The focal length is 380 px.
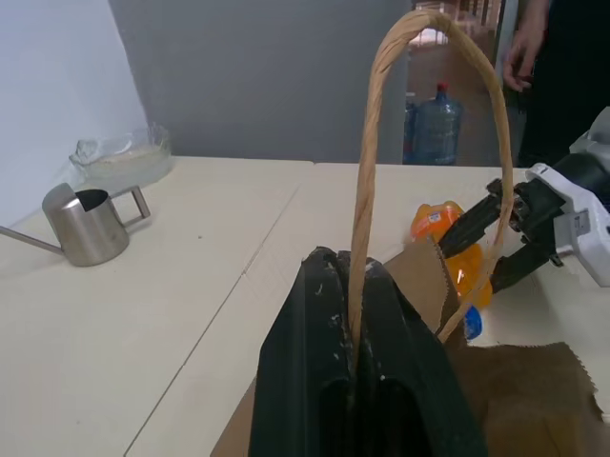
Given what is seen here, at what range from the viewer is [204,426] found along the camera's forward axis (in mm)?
273

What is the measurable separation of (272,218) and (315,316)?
446mm

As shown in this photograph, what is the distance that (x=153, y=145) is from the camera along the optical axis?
70.1cm

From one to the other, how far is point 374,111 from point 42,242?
502 millimetres

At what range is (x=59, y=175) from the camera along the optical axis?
0.626m

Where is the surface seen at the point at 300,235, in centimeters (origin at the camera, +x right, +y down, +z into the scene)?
(-0.6, 0.6, 46.5)

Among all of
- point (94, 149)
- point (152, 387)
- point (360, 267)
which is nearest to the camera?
point (360, 267)

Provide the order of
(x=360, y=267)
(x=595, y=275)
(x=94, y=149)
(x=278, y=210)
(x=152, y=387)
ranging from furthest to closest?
(x=94, y=149) > (x=278, y=210) > (x=152, y=387) > (x=595, y=275) > (x=360, y=267)

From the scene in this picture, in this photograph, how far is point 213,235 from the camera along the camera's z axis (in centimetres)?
48.5

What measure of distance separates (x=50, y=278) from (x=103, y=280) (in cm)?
7.1

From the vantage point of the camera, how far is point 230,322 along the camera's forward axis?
358 mm

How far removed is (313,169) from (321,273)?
0.559 m

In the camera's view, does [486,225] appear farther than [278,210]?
No

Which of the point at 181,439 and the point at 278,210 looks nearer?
the point at 181,439

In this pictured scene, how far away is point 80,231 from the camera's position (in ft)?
1.422

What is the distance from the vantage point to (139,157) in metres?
0.615

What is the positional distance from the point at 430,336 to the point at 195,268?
0.398 metres

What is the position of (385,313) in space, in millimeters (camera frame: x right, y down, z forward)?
(14, 14, 66)

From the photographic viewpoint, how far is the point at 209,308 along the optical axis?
14.79 inches

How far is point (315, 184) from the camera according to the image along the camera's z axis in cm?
57.7

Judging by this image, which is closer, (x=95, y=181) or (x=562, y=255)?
(x=562, y=255)

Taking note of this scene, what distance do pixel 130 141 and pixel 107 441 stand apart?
1.906 feet

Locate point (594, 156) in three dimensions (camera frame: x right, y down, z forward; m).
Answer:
(0.200, -0.052, 0.258)
